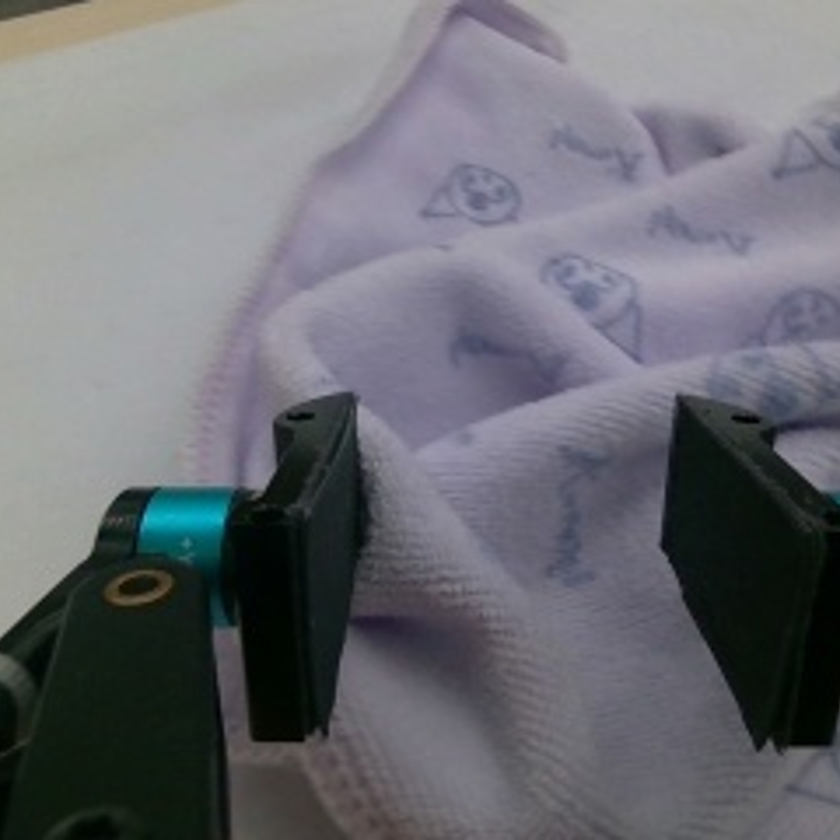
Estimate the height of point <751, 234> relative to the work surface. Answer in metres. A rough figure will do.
0.03 m
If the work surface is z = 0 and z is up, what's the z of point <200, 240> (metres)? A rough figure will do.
0.00 m
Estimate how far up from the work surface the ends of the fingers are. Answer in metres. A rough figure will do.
0.04 m
